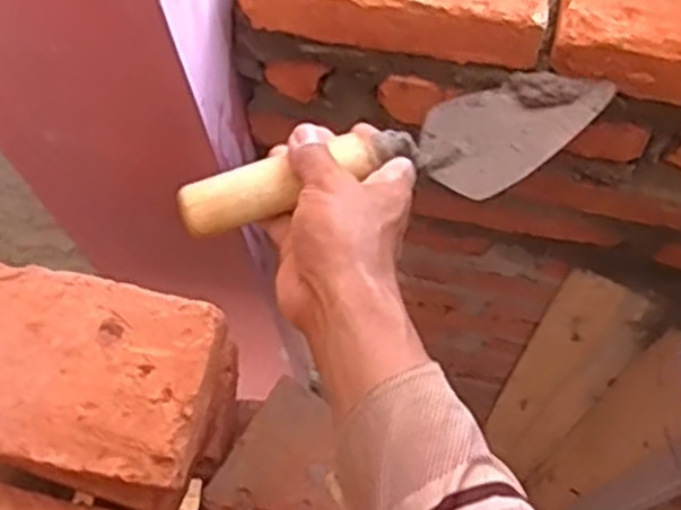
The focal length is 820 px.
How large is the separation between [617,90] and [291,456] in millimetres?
327

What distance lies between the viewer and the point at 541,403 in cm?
118.3

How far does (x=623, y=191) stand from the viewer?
620 mm

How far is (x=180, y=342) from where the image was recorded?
45.8 centimetres

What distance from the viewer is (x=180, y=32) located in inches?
18.54

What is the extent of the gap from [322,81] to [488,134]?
14.1 cm

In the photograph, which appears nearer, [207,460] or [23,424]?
[23,424]

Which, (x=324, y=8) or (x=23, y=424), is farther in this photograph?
(x=324, y=8)

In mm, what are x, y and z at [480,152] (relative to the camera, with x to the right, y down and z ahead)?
(90, -65, 517)

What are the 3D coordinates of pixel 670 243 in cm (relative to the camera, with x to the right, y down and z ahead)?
(27.6, -1.0, 67.5)

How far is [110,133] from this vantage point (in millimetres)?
590

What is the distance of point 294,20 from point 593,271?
0.38 m

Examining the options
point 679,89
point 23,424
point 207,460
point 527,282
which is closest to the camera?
point 23,424

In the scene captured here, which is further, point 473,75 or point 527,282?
point 527,282

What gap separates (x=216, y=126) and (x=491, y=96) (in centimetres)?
19.0

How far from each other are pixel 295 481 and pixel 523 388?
0.65 metres

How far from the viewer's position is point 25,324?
0.46 m

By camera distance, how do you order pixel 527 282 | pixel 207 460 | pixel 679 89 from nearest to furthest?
pixel 679 89, pixel 207 460, pixel 527 282

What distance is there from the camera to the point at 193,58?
19.71 inches

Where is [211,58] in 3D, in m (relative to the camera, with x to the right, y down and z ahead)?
(-0.084, -0.130, 0.541)

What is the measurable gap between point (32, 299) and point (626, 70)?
376mm

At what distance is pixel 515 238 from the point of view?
75.4 cm

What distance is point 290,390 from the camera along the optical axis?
592mm
